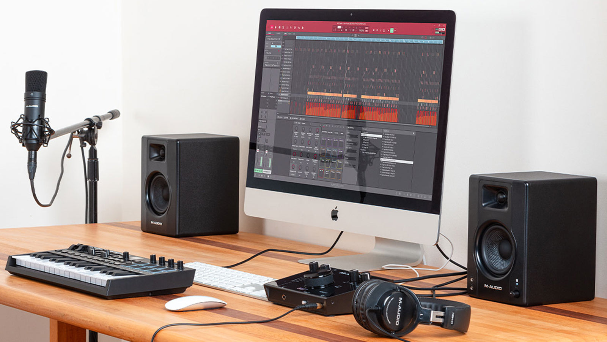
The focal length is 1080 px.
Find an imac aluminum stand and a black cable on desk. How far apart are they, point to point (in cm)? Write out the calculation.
Imac aluminum stand: at (377, 256), depth ~ 218.3 cm
Black cable on desk: at (243, 322), depth ~ 169.9 cm
Difference across the image ~ 25.1 cm
Depth difference = 218.3 - 169.9 = 48.4 cm
Distance = sqrt(difference across the image**2 + depth difference**2) = sqrt(25.1**2 + 48.4**2) = 54.5 cm
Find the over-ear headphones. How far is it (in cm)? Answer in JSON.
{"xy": [404, 309], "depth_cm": 165.0}
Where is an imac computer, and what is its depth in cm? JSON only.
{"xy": [352, 126], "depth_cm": 211.9}
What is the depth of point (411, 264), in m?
2.137
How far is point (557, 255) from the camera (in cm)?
187.2
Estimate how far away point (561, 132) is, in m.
2.051
